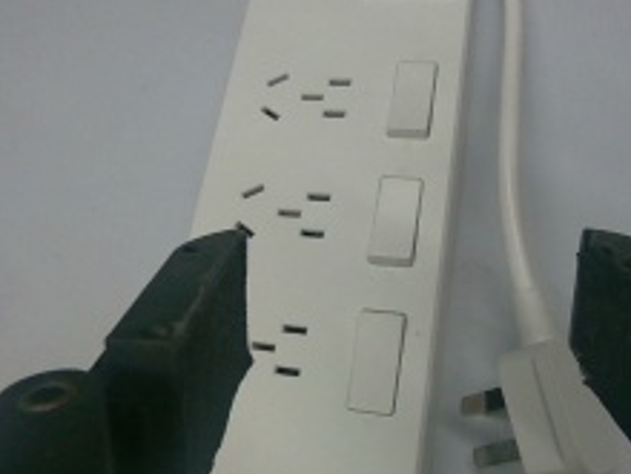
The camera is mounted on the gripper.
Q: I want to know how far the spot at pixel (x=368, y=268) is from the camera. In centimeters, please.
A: Roughly 19.1 centimeters from the viewpoint.
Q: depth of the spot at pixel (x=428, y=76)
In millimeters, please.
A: I'd estimate 209 millimeters.
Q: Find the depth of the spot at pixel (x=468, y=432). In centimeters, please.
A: It's about 18.9 centimeters away.
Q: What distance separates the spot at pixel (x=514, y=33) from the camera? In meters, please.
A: Around 0.221 meters.
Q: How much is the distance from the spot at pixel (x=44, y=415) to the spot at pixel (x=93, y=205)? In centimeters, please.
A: Around 20.5 centimeters.
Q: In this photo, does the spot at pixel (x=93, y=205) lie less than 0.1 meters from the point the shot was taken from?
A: no
